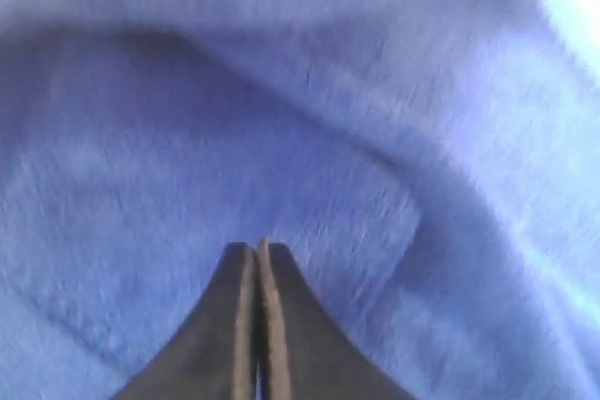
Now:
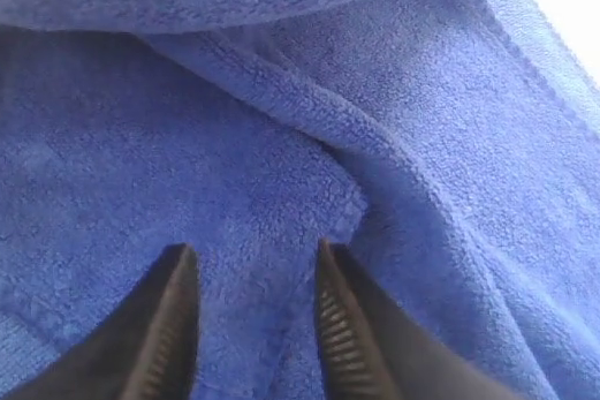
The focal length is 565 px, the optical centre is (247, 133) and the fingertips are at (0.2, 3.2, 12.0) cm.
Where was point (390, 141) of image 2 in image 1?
[445, 150]
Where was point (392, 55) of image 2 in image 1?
[443, 58]
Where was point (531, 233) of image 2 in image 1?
[588, 251]
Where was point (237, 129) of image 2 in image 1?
[286, 135]
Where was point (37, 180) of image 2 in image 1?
[84, 183]
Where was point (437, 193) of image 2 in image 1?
[494, 207]
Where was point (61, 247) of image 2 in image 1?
[107, 253]
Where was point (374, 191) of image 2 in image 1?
[428, 203]
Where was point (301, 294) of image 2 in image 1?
[352, 309]
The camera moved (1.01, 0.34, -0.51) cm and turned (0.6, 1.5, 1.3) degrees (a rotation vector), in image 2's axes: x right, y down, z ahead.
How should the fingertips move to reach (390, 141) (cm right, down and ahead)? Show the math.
Match in image 1: (445, 150)
Lens distortion: small
With the camera's turn undone = (445, 150) rotated by (-0.6, -1.5, -1.3) degrees = (429, 151)
Disparity in x = 429 - 390 = 39 px
Pixels from centre = 429 - 247 = 182 px
Depth = (focal length * move right - pixels from centre * move ahead) / disparity = (565 * 1.01 - 182 * (-0.51)) / 39 = (570.65 - (-92.82)) / 39 = 663.47 / 39 = 17.0 cm
Right of the camera = (x - centre x) * depth / focal length = (390 - 247) * 17.0 / 565 = 4.3 cm
Down from the camera = (y - centre y) * depth / focal length = (141 - 133) * 17.0 / 565 = 0.2 cm
Offset = (right, down, depth) - fingertips = (4.3, 0.2, 17.0) - (0.2, 3.2, 12.0) = (4.1, -3.0, 5.0) cm
Between the fingers? no
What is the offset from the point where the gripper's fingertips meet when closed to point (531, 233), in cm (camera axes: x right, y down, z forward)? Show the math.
Match in image 1: (588, 251)
Lens distortion: small
With the camera's turn undone = (588, 251) rotated by (-0.6, -1.5, -1.3) degrees = (571, 248)
Disparity in x = 571 - 531 = 40 px
Pixels from centre = 571 - 247 = 324 px
Depth = (focal length * move right - pixels from centre * move ahead) / disparity = (565 * 1.01 - 324 * (-0.51)) / 40 = (570.65 - (-165.24)) / 40 = 735.89 / 40 = 18.4 cm
Right of the camera ~ 9.1 cm
Down from the camera ~ 3.2 cm
Offset = (right, down, depth) - fingertips = (9.1, 3.2, 18.4) - (0.2, 3.2, 12.0) = (8.9, 0.0, 6.4) cm
Between the fingers? no
